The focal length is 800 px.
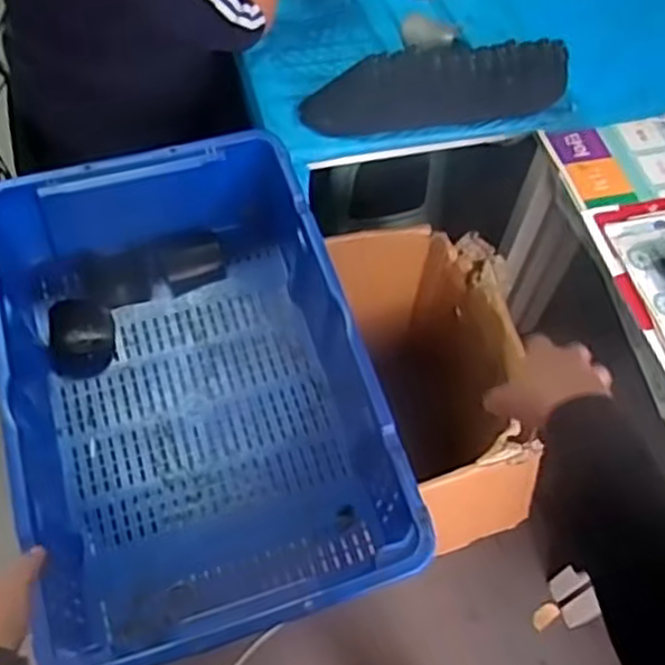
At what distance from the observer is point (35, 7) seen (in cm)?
128.5

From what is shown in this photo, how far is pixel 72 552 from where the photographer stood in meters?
1.003

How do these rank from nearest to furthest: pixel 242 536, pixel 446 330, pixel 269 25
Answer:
pixel 242 536 → pixel 269 25 → pixel 446 330

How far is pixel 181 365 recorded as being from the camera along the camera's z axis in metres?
1.164

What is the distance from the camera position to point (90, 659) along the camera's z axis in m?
0.813

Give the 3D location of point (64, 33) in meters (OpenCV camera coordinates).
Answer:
(-0.437, -0.488, 1.298)

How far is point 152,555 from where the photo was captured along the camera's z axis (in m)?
1.017

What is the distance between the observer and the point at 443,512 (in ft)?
3.827

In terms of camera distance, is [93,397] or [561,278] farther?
[561,278]

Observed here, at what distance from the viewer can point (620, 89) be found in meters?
1.362

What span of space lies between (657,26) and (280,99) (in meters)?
0.776

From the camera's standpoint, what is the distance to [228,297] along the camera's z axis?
121.6 cm

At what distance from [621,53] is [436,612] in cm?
111.1

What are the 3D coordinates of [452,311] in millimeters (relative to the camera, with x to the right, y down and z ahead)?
(214, -37, 1414)

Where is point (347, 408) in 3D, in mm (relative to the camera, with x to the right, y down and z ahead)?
(22, 107, 1133)

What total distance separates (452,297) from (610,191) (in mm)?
340

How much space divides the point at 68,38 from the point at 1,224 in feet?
1.270

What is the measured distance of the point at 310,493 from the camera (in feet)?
3.521

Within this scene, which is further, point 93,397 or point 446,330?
point 446,330

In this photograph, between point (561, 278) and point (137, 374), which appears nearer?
point (137, 374)

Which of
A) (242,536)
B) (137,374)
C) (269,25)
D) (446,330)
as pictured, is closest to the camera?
(242,536)

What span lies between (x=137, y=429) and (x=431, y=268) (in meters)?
0.585

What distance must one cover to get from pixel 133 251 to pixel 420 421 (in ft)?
2.110
